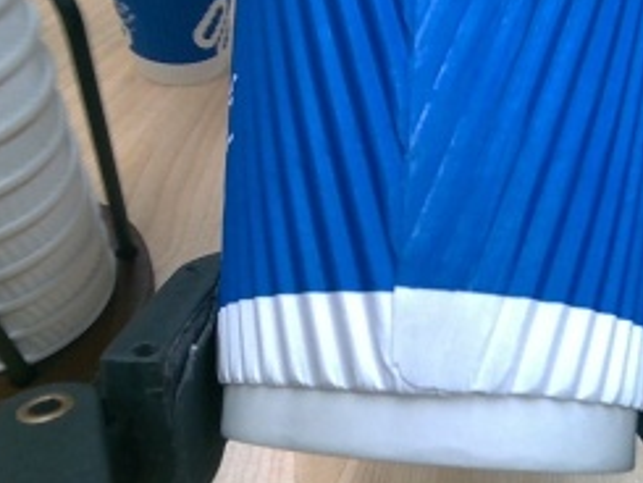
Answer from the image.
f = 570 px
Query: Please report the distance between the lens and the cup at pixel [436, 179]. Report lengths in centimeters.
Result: 5.8
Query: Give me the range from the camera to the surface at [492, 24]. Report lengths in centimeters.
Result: 5.8
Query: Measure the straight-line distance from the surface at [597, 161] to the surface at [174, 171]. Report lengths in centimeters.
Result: 26.6
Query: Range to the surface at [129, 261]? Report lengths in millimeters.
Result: 242
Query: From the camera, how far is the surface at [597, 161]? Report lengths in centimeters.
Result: 6.0
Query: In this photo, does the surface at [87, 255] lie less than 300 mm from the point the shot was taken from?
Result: Yes.
